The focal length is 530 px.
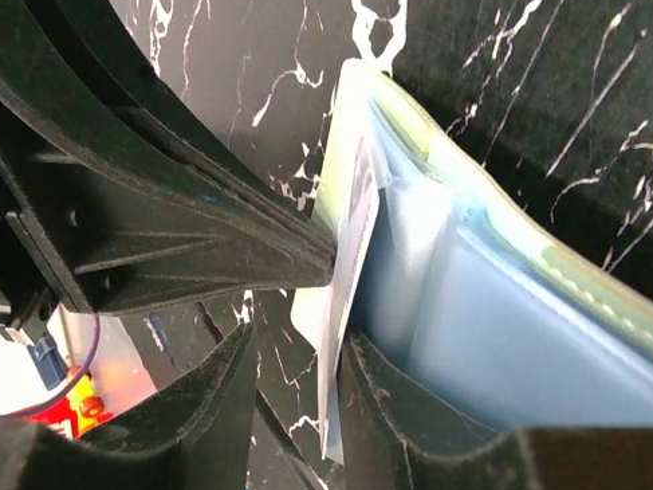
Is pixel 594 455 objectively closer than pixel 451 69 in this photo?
Yes

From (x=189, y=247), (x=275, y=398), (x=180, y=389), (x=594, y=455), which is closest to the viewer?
(x=594, y=455)

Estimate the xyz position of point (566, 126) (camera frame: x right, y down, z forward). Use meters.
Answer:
(0.050, -0.025, 0.114)

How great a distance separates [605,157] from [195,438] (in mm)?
94

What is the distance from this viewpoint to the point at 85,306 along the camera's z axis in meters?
0.166

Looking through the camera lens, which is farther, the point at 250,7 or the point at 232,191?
the point at 250,7

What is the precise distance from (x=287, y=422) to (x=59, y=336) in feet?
2.015

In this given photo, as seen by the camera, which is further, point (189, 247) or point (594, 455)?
point (189, 247)

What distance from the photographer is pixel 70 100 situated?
12.3cm

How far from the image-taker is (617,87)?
4.11 inches

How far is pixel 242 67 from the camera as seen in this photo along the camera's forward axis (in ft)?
0.703

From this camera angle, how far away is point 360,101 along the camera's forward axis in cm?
15.0

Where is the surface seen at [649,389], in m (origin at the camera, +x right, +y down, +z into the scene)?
(0.057, 0.026, 0.094)

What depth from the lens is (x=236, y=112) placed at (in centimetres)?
22.4

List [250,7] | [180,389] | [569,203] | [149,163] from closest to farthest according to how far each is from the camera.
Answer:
1. [180,389]
2. [569,203]
3. [149,163]
4. [250,7]

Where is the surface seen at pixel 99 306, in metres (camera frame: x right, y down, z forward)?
(-0.075, 0.020, 0.169)

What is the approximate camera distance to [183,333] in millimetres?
332

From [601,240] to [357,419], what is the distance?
6.3cm

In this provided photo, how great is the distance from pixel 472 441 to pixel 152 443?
4.3cm

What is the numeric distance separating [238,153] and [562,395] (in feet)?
0.540

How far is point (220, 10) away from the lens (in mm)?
220

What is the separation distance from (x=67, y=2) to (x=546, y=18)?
0.367ft

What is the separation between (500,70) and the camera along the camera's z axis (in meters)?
0.123
